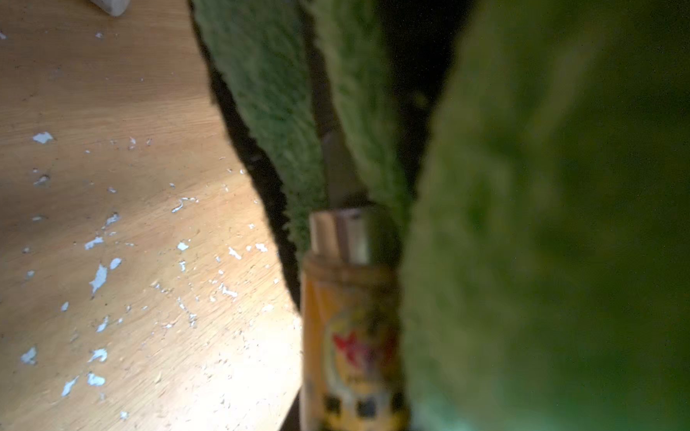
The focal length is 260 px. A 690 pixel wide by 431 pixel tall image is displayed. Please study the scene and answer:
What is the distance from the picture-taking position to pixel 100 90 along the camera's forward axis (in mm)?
182

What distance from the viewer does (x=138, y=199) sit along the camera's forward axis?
182mm

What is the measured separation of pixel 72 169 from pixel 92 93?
0.173 ft

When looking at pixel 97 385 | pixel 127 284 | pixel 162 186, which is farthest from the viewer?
pixel 162 186

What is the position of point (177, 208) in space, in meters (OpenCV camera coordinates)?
(-0.124, -0.005, 0.198)

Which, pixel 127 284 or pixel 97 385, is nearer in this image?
pixel 97 385

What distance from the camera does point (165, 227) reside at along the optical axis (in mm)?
189

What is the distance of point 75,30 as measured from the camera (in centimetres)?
18.0

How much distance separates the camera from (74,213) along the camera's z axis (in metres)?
0.158

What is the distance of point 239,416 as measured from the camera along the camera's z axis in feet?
0.629

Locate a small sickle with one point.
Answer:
(349,305)

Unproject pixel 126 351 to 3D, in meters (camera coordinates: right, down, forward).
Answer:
(-0.131, 0.076, 0.158)

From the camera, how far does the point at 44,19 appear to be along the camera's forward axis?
171 millimetres

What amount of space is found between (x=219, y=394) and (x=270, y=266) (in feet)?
0.312

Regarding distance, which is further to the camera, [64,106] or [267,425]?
[267,425]

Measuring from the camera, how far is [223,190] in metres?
0.225

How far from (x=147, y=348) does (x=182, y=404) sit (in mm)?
42

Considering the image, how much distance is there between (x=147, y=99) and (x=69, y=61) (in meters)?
0.041
